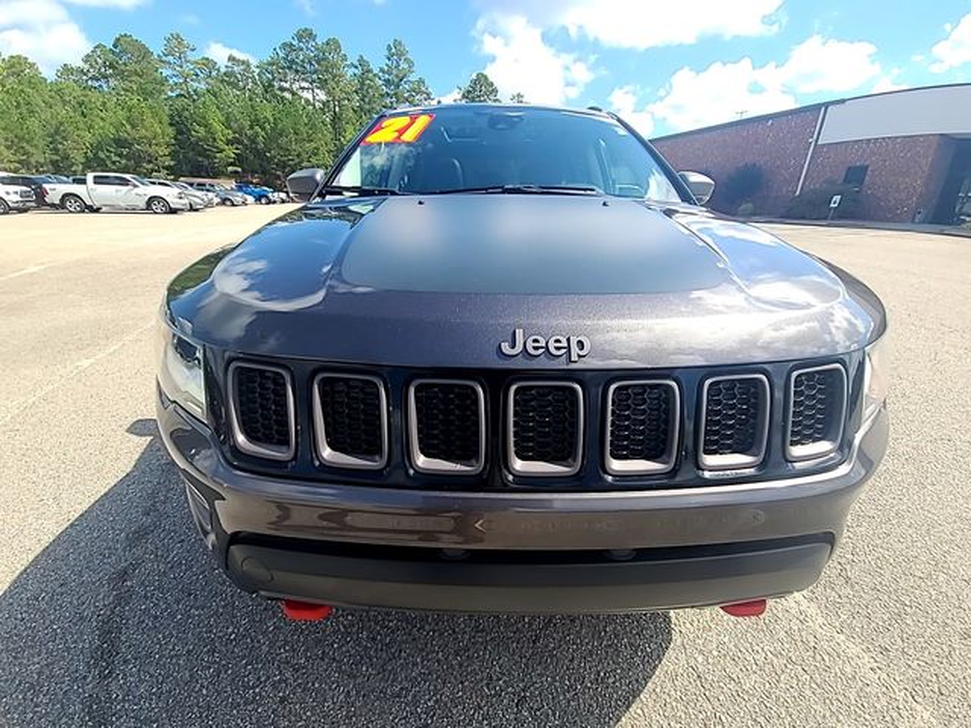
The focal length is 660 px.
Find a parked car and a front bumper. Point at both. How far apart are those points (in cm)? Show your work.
Parked car: at (521, 384), depth ≈ 138.7 cm
Front bumper: at (516, 534), depth ≈ 142.5 cm
Offset across the image ≈ 32.7 cm
Depth offset = 142.5 - 138.7 = 3.8 cm
Total distance = sqrt(offset across the image^2 + depth offset^2) = sqrt(32.7^2 + 3.8^2) = 32.9 cm
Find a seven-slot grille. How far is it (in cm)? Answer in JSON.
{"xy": [537, 420], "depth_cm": 142.3}
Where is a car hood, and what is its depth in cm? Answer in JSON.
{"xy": [519, 285], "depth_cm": 150.4}
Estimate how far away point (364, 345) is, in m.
1.392
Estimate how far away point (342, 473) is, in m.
1.444
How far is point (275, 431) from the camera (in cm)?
147.2
